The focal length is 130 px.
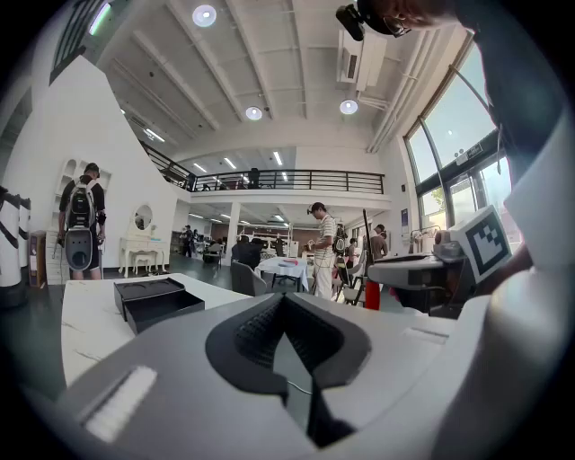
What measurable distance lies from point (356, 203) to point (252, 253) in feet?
11.656

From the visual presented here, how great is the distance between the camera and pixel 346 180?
433.9 cm

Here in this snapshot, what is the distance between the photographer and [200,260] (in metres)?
4.560

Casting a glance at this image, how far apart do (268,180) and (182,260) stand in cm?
420.0

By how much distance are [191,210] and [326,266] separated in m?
6.106

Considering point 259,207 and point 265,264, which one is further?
point 259,207

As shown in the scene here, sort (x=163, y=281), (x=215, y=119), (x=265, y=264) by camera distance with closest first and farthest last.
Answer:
1. (x=163, y=281)
2. (x=265, y=264)
3. (x=215, y=119)

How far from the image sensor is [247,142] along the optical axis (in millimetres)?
5029

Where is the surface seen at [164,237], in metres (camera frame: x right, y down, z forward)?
(-2.965, 0.275, 2.730)

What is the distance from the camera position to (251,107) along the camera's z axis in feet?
10.931

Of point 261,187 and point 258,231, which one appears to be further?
point 258,231

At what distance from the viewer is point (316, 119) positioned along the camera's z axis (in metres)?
4.498

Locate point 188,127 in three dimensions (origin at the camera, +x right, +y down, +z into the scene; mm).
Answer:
(-4307, -4482, 4504)

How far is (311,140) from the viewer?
465.3 centimetres

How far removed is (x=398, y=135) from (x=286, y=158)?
4.468 m

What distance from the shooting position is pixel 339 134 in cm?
448.3

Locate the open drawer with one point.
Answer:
[162,305]

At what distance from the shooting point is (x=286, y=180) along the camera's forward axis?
15.810 feet
